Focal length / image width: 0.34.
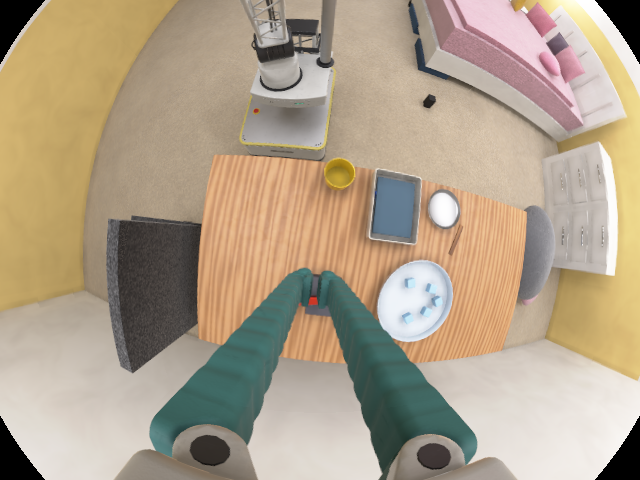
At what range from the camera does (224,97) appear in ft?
4.583

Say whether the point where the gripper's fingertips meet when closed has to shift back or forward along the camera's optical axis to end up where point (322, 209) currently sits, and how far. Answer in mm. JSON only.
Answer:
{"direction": "forward", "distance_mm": 389}

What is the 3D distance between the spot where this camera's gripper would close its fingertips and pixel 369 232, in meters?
0.387

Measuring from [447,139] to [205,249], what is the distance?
181.9 cm

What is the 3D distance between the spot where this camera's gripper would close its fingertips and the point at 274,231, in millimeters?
421

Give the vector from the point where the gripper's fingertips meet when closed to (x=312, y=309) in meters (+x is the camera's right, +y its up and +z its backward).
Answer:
(-0.016, -0.145, -0.345)

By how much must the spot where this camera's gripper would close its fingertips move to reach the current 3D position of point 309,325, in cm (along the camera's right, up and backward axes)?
(-2.8, -21.9, -39.6)

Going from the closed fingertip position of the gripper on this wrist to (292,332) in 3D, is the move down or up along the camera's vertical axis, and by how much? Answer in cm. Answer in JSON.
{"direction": "down", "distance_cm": 24.6}

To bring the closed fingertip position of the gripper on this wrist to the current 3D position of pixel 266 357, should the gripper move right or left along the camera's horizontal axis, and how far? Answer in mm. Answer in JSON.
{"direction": "left", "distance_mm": 18}

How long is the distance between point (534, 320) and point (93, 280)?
15.791 ft

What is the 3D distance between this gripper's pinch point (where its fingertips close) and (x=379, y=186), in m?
0.471

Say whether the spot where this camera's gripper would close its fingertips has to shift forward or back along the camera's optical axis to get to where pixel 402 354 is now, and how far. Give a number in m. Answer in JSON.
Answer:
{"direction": "back", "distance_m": 0.201}

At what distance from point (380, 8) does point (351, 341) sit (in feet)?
9.852

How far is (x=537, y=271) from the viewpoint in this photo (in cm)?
108.4

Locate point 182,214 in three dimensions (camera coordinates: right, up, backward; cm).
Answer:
(-102.4, 19.0, -141.2)

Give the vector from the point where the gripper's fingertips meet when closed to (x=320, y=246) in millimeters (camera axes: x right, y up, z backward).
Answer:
(9, 44, -391)

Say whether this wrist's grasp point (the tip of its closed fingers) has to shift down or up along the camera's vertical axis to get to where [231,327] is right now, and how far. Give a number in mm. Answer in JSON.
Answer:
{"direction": "down", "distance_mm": 242}

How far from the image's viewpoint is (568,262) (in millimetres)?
1121

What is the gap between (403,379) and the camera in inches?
2.89

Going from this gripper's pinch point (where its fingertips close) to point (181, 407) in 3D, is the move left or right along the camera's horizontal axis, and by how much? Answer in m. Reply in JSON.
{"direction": "left", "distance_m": 0.033}
